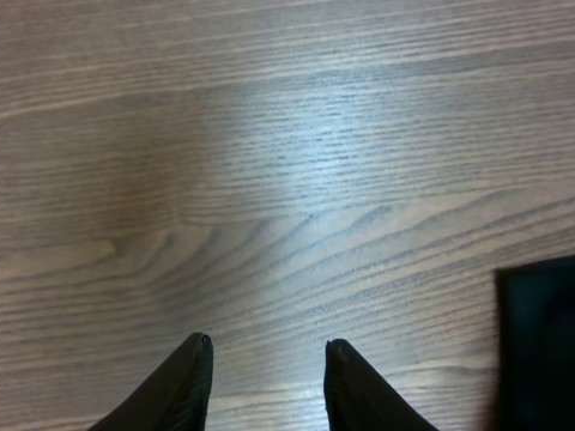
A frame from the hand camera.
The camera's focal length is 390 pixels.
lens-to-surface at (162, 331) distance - 26.5 cm.
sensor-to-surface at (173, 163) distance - 25.0 cm.
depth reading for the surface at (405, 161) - 26.6 cm.
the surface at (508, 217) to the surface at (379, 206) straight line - 9.4 cm.
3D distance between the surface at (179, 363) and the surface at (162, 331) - 20.8 cm.
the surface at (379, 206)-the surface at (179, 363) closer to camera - The surface at (179, 363).
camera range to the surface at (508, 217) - 27.9 cm.
